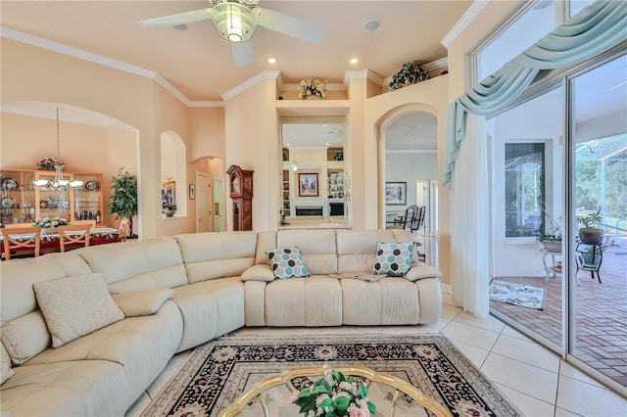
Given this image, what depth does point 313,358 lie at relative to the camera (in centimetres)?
219

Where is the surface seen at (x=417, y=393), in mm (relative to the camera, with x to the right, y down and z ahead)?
(516, 913, 1284)

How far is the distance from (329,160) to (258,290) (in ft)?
11.4

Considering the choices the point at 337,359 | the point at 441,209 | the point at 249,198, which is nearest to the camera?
the point at 337,359

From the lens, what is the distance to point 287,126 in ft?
17.1

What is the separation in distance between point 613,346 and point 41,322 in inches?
172

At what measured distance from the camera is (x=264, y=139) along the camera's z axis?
4684 millimetres

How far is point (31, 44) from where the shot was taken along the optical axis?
3566 millimetres

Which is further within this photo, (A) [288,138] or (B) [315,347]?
(A) [288,138]

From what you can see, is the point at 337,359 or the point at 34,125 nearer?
the point at 337,359

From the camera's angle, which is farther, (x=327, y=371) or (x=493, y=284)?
(x=493, y=284)

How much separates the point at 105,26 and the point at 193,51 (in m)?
1.04

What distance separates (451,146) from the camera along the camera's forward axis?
317 centimetres

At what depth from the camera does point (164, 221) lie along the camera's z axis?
505 cm

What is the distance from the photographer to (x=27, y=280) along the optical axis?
67.0 inches

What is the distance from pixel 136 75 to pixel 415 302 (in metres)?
5.54

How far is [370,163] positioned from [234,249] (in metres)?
2.70

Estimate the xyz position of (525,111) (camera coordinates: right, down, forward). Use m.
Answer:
(2.77, -1.27, 3.39)

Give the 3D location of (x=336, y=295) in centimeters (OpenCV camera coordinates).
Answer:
(24, 90, 270)

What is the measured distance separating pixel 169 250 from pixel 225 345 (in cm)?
121

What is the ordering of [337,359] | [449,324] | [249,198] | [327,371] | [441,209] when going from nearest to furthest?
[327,371] → [337,359] → [449,324] → [441,209] → [249,198]

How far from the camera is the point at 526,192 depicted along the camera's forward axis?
3.67 m

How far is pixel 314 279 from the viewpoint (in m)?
2.88
